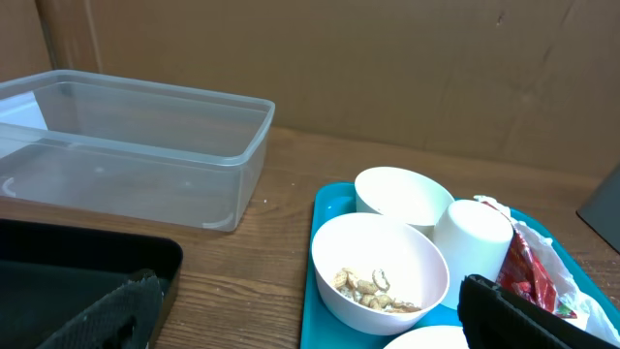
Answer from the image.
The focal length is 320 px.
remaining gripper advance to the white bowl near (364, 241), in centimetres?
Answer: 18.3
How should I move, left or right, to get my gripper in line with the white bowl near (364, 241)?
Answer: right
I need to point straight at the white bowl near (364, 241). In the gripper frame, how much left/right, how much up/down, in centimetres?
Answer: 5.4 right, 12.5 down
